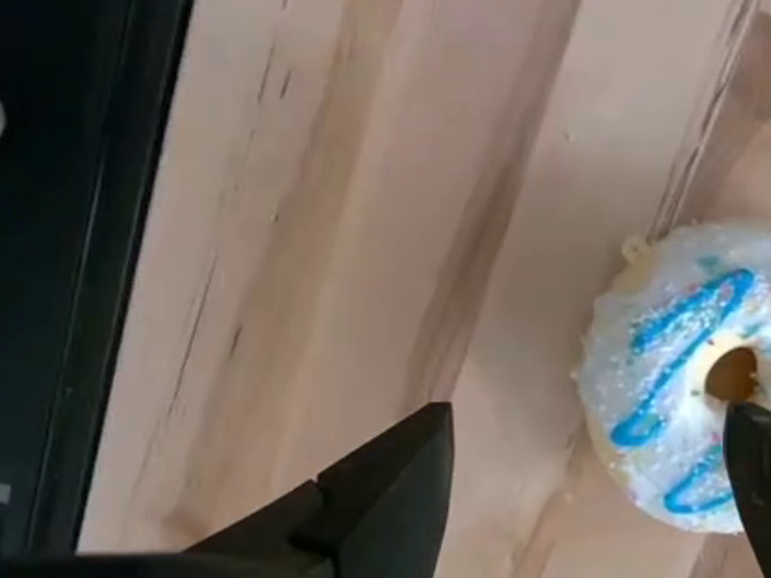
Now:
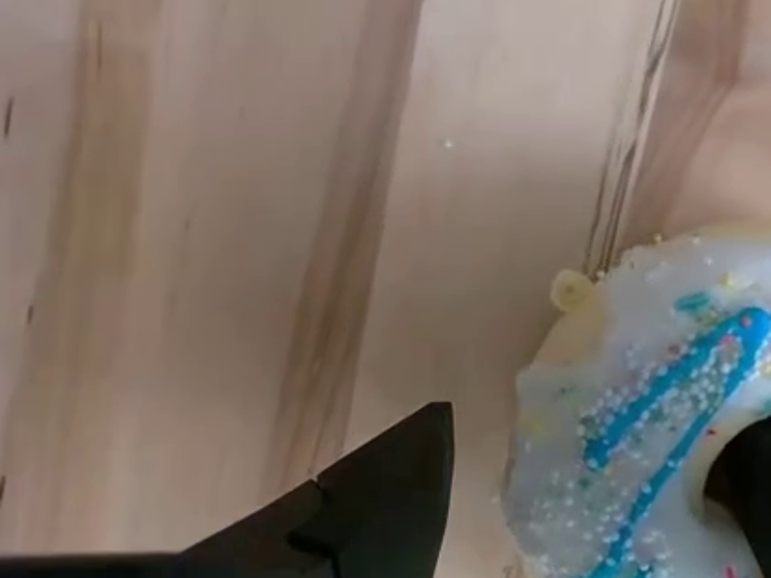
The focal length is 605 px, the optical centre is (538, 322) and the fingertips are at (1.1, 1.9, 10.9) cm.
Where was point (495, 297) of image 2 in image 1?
[579, 248]
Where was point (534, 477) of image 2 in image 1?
[601, 356]
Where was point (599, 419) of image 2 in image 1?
[643, 325]
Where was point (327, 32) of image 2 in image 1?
[503, 50]
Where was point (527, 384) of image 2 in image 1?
[600, 304]
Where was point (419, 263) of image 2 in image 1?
[538, 217]
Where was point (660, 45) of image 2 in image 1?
[723, 83]
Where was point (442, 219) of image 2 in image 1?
[560, 188]
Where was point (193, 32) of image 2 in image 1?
[415, 43]
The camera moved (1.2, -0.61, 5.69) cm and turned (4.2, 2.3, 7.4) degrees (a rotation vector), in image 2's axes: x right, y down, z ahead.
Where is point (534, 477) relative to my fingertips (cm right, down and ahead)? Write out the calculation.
In image 1: (601, 356)
Lens distortion: small
Without the rotation = (601, 356) rotated by (-4.2, -2.3, -7.4) degrees = (584, 394)
Shift in y = 394 - 477 = -83 px
Pixels from centre = 394 - 322 = 72 px
Depth = (focal length * move down - pixels from centre * move ahead) / shift = (605 * (-0.61) - 72 * 5.69) / (-83) = (-369.05 - 409.68) / (-83) = -778.73 / (-83) = 9.4 cm
Right of the camera = (x - centre x) * depth / focal length = (534 - 538) * 9.4 / 605 = -0.1 cm
Down from the camera = (y - centre y) * depth / focal length = (477 - 322) * 9.4 / 605 = 2.4 cm
Offset = (right, down, depth) - fingertips = (-0.1, 2.4, 9.4) - (1.1, 1.9, 10.9) = (-1.2, 0.5, -1.5) cm
Would the fingertips close on that exact spot? yes
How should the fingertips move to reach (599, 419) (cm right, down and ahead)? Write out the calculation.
In image 1: (643, 325)
Lens distortion: small
Without the rotation = (643, 325) rotated by (-4.2, -2.3, -7.4) degrees = (621, 357)
Shift in y = 357 - 419 = -62 px
Pixels from centre = 357 - 322 = 35 px
Depth = (focal length * move down - pixels from centre * move ahead) / shift = (605 * (-0.61) - 35 * 5.69) / (-62) = (-369.05 - 199.15) / (-62) = -568.2 / (-62) = 9.2 cm
Right of the camera = (x - centre x) * depth / focal length = (599 - 538) * 9.2 / 605 = 0.9 cm
Down from the camera = (y - centre y) * depth / focal length = (419 - 322) * 9.2 / 605 = 1.5 cm
Offset = (right, down, depth) - fingertips = (0.9, 1.5, 9.2) - (1.1, 1.9, 10.9) = (-0.2, -0.4, -1.7) cm
Would the fingertips close on that exact spot? yes
